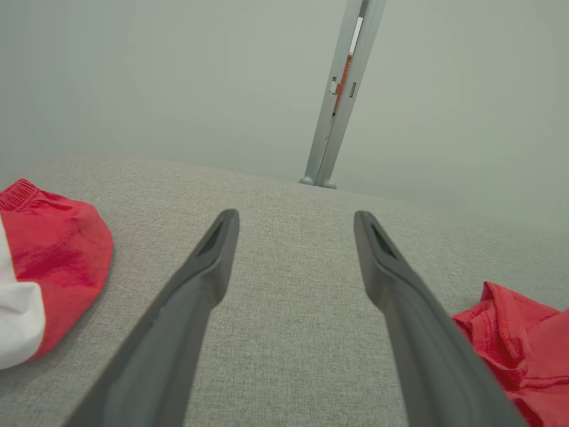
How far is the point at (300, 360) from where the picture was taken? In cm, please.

Roughly 20.5cm

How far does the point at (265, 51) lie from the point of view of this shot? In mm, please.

Roughly 622mm

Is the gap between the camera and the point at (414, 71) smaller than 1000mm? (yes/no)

Yes

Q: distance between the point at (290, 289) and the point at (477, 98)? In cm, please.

Roughly 73.5cm

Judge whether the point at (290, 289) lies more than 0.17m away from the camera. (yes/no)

Yes

